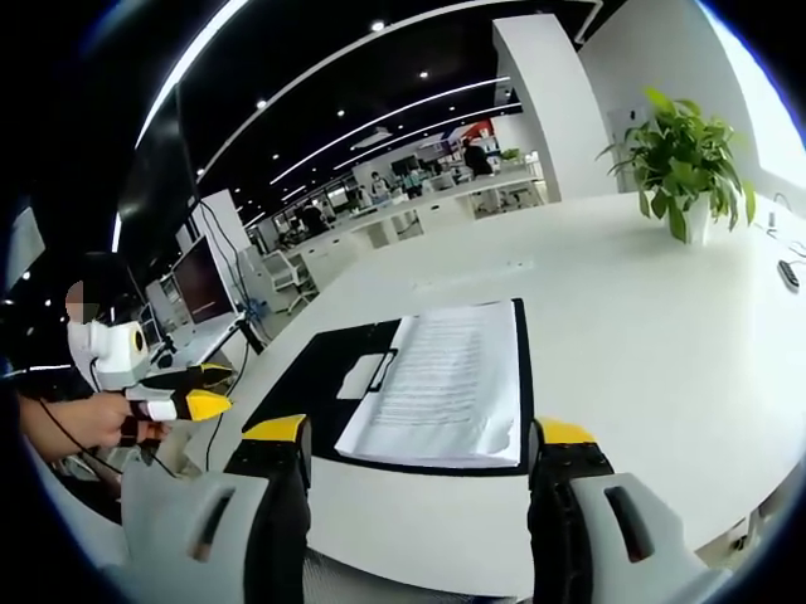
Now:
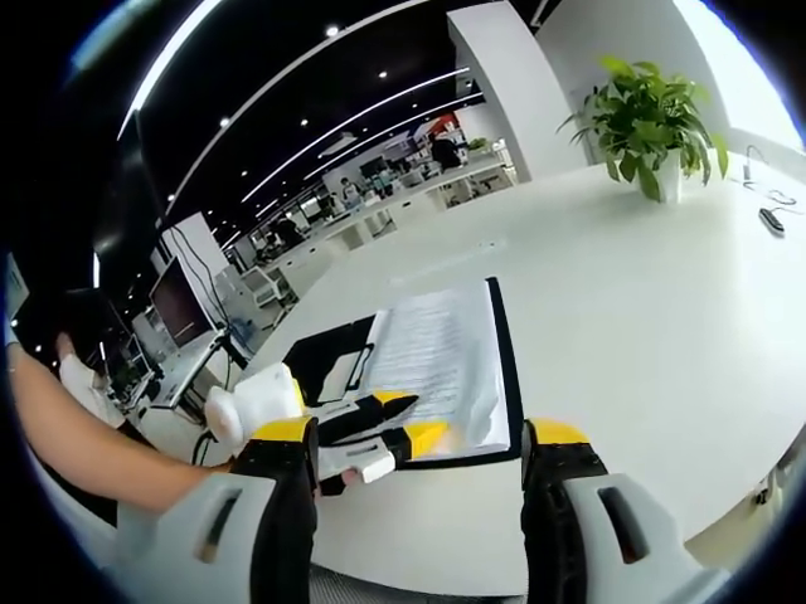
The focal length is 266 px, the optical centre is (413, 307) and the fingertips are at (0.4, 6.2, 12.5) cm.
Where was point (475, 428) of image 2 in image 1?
[490, 440]
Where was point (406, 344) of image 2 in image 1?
[429, 353]
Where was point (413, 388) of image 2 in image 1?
[433, 395]
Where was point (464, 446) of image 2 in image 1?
[477, 455]
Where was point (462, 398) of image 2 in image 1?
[479, 410]
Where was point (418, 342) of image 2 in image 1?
[441, 353]
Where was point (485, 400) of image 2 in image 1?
[502, 416]
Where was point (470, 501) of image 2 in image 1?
[479, 507]
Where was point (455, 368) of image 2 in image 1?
[475, 381]
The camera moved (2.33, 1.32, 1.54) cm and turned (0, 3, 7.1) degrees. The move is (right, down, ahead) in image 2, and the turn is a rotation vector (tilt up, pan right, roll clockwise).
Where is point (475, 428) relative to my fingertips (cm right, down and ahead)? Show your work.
Same point in image 1: (490, 440)
Lens distortion: too large to triangulate
Estimated depth ≈ 21.6 cm
Right of the camera ≈ 5.6 cm
Down from the camera ≈ 10.8 cm
Offset = (right, down, depth) − fingertips = (5.6, 10.8, 21.6) − (0.4, 6.2, 12.5) = (5.2, 4.6, 9.1) cm
Between the fingers? no
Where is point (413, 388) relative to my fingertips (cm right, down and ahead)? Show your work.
Same point in image 1: (433, 395)
Lens distortion: too large to triangulate
Estimated depth ≈ 30.0 cm
Right of the camera ≈ 0.0 cm
Down from the camera ≈ 9.4 cm
Offset = (right, down, depth) − fingertips = (0.0, 9.4, 30.0) − (0.4, 6.2, 12.5) = (-0.4, 3.2, 17.5) cm
Between the fingers? no
